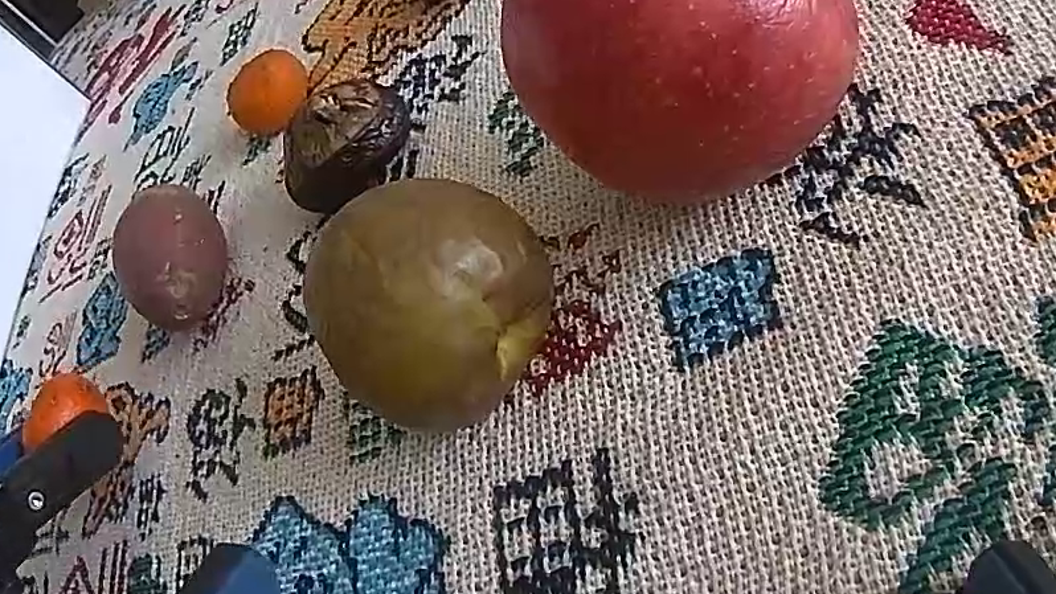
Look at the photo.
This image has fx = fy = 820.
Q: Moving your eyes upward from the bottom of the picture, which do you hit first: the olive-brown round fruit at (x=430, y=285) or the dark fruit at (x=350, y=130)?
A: the olive-brown round fruit
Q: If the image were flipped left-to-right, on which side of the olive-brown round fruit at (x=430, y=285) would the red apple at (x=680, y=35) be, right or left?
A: left
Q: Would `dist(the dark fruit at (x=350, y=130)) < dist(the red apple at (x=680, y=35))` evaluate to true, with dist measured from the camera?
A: no
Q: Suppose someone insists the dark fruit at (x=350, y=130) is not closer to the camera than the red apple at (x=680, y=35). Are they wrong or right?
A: right
